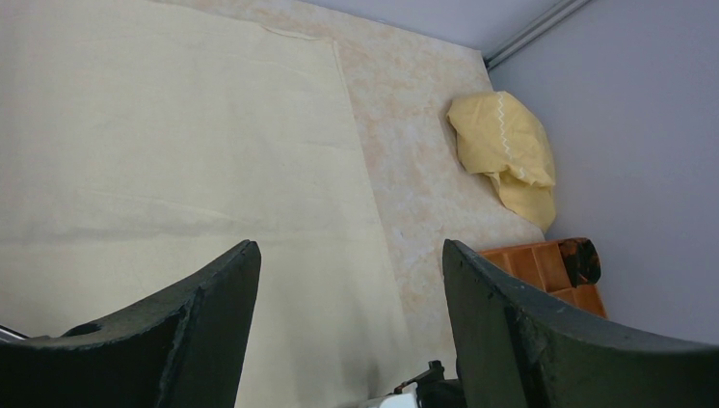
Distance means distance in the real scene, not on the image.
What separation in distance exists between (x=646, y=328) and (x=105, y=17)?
0.990 metres

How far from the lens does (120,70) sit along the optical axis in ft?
1.499

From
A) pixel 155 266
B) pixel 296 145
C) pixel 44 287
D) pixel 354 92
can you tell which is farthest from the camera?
pixel 354 92

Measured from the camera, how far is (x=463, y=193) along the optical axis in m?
0.743

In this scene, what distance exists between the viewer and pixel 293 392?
459 mm

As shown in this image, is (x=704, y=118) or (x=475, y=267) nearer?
(x=475, y=267)

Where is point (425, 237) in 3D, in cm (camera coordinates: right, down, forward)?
(10.2, 5.2, 65.5)

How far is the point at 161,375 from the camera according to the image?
72 mm

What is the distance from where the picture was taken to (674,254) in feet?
2.437

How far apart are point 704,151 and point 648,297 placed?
0.274m

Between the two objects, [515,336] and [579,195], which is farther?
[579,195]

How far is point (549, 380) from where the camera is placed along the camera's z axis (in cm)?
7.0

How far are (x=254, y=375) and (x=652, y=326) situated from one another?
729 millimetres

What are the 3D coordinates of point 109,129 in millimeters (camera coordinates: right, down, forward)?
(-266, -79, 431)

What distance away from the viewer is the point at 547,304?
0.089m

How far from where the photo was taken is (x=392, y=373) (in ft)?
1.772

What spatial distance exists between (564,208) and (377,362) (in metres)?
0.578

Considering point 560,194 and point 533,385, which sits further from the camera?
point 560,194

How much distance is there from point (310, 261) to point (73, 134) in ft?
0.956

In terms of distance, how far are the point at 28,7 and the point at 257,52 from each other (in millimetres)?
258

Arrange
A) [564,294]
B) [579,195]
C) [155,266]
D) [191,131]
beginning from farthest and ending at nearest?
[579,195]
[564,294]
[191,131]
[155,266]

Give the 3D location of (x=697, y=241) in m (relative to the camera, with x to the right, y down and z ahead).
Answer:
(0.574, 0.064, 0.716)

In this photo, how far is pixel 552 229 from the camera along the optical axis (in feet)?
2.918
